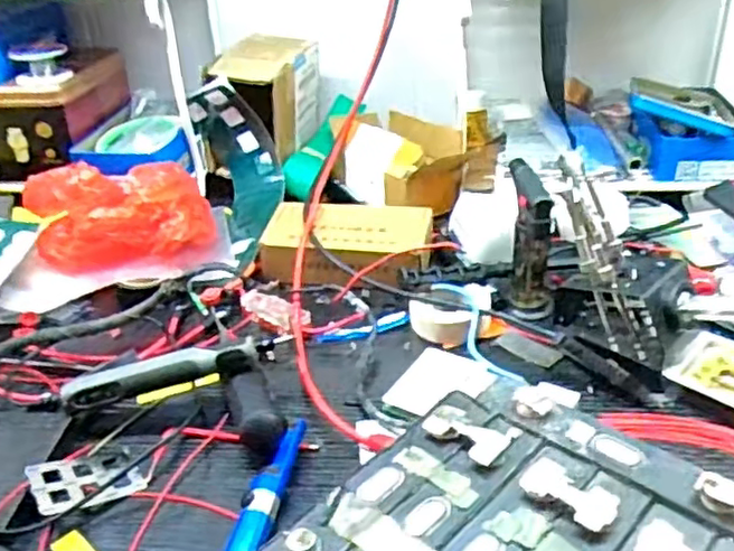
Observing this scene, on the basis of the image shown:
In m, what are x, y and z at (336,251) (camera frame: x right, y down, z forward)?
(-0.027, -0.021, 0.642)

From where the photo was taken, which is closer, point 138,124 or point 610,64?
point 138,124

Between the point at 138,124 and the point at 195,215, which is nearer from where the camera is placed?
the point at 195,215

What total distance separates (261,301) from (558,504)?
1.200ft

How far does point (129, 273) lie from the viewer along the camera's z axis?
0.656m

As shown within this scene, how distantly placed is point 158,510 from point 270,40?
1.823 ft

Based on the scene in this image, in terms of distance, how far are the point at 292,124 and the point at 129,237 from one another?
225mm

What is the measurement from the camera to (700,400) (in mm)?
495

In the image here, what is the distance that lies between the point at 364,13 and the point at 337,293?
0.497 m

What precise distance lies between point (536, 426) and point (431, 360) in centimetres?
18.5

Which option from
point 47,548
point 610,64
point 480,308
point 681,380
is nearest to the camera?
point 47,548

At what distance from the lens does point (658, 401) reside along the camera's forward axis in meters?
0.505

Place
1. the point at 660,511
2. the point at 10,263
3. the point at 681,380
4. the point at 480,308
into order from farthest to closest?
the point at 10,263 → the point at 480,308 → the point at 681,380 → the point at 660,511

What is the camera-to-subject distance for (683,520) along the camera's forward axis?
30.6 cm

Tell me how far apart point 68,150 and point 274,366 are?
35.3cm

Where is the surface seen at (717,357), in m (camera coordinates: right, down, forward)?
(0.259, 0.061, 0.523)

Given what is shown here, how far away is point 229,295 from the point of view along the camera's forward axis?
62.9 centimetres

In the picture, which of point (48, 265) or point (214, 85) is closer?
point (48, 265)

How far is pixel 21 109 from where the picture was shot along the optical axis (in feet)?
2.481

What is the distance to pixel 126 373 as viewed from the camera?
0.507 m

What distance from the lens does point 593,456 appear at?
33.7 cm

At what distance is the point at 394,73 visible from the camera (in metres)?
0.846

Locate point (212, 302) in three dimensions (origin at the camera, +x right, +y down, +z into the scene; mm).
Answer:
(-134, 24, 631)
